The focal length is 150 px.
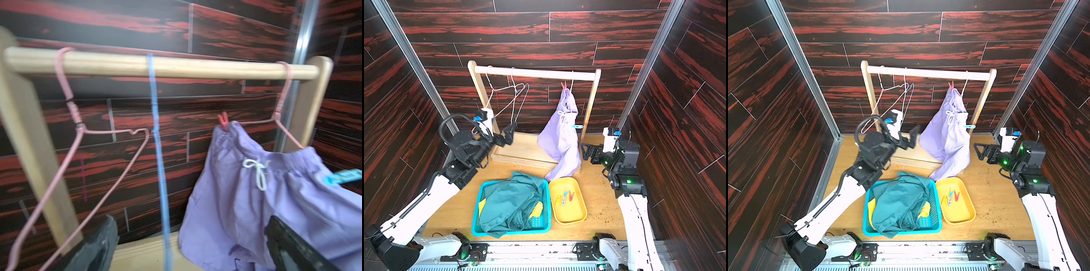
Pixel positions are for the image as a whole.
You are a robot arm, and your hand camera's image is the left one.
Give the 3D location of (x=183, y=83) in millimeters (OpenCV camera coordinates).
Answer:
(10, -144, 452)

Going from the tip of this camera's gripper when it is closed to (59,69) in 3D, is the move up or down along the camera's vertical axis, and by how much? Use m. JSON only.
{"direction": "up", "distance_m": 0.124}

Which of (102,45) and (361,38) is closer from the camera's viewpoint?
(102,45)

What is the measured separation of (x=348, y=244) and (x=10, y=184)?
65.6 centimetres

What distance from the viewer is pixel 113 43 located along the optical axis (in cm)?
35.6

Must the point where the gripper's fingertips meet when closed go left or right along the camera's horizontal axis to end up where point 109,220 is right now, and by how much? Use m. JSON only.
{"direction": "left", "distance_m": 0.050}

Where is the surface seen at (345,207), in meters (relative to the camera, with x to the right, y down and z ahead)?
(0.249, 0.102, 0.215)

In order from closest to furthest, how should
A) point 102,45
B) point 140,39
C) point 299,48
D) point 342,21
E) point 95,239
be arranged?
point 95,239 < point 102,45 < point 140,39 < point 342,21 < point 299,48

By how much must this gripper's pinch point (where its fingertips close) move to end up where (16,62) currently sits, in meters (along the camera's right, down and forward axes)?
(-0.185, -0.127, 0.084)

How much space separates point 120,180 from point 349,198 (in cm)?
50.5

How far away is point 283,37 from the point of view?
1.807ft

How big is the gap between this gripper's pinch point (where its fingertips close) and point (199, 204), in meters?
0.471

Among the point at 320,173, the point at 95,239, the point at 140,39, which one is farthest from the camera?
the point at 140,39

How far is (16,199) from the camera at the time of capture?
376 millimetres

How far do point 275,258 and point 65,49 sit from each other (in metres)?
0.267

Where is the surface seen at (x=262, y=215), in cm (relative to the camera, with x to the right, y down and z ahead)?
(18.1, 16.7, 32.7)

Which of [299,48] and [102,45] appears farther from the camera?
[299,48]

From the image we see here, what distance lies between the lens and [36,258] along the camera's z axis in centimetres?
45.0

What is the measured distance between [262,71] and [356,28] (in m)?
0.498

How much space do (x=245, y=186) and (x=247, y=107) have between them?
332 mm

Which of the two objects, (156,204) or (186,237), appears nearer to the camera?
(186,237)

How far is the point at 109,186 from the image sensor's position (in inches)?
18.17

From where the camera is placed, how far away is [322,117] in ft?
1.833

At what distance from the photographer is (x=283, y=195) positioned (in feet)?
0.926

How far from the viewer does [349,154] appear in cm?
50.0

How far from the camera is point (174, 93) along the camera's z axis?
1.480 feet

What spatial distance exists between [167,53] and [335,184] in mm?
433
